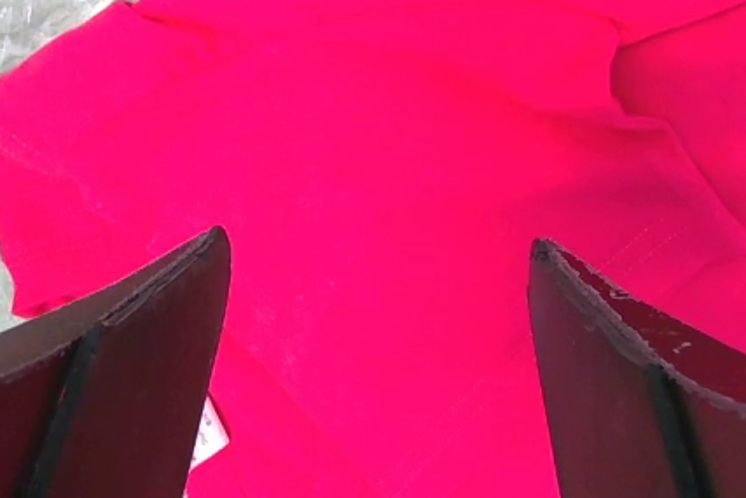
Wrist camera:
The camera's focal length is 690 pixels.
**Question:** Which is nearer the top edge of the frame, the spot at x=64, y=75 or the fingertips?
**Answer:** the spot at x=64, y=75

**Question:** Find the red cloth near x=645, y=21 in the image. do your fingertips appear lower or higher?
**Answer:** lower

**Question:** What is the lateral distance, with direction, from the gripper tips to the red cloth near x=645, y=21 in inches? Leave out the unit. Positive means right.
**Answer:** +3.3

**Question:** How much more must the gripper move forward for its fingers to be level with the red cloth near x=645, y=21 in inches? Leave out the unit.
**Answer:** 4.0

